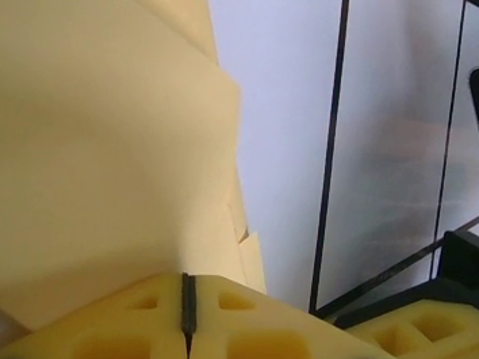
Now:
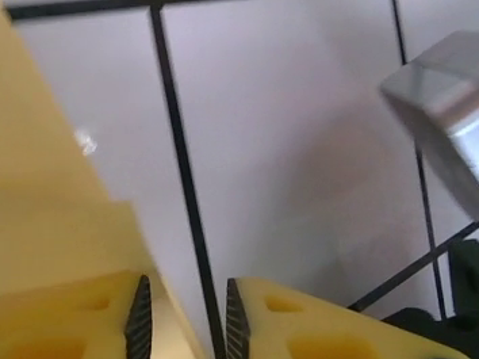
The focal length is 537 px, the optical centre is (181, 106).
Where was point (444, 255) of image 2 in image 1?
[441, 245]
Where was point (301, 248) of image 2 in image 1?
[375, 203]
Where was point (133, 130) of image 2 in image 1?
[318, 43]
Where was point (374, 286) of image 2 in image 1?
[401, 257]
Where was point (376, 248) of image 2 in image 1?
[410, 224]
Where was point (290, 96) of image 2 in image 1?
[399, 65]
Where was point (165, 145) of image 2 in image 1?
[331, 68]
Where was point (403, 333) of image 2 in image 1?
on the gripper
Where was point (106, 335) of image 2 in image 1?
on the gripper
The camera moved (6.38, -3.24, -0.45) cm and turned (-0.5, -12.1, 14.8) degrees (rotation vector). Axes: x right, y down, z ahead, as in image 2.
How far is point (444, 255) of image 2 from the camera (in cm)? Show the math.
In image 1: (441, 245)
Lens distortion: small
Corrected for the turn = (441, 245) rotated by (0.5, 12.1, -14.8) degrees = (630, 163)
Disparity in x = 630 - 444 = 186 px
Pixels from centre = 630 - 181 = 449 px
Depth = (focal length · move right - pixels from centre · move ahead) / disparity = (537 · 6.38 - 449 · (-0.45)) / 186 = (3426.06 - (-202.05)) / 186 = 3628.11 / 186 = 19.5 cm
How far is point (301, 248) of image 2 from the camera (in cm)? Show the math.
In image 1: (375, 203)
Lens distortion: small
Corrected for the turn = (375, 203) rotated by (0.5, 12.1, -14.8) degrees = (535, 135)
Disparity in x = 535 - 301 = 234 px
Pixels from centre = 535 - 181 = 354 px
Depth = (focal length · move right - pixels from centre · move ahead) / disparity = (537 · 6.38 - 354 · (-0.45)) / 234 = (3426.06 - (-159.3)) / 234 = 3585.36 / 234 = 15.3 cm
